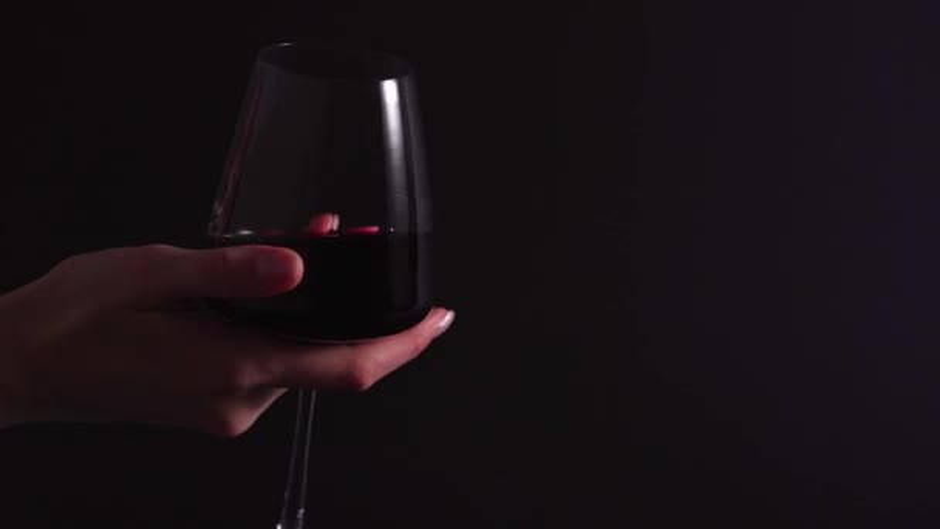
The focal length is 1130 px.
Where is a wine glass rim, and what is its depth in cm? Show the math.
Position in the image: (336, 62)
Edges: (258, 54), (413, 70)
Apparent size = sqrt((413 - 258)**2 + (70 - 54)**2) = 156 px
True size ~ 6.8 cm
Distance = focal length * true size / apparent size = 1130 * 6.8 / 156 = 49.3 cm
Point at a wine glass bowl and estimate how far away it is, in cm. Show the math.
Position in the image: (331, 192)
Edges: (319, 50), (343, 337)
Apparent size = sqrt((343 - 319)**2 + (337 - 50)**2) = 288 px
True size ~ 11.9 cm
Distance = focal length * true size / apparent size = 1130 * 11.9 / 288 = 46.7 cm
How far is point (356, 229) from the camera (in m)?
0.47
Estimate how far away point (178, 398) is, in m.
0.47
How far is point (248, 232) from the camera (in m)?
0.47
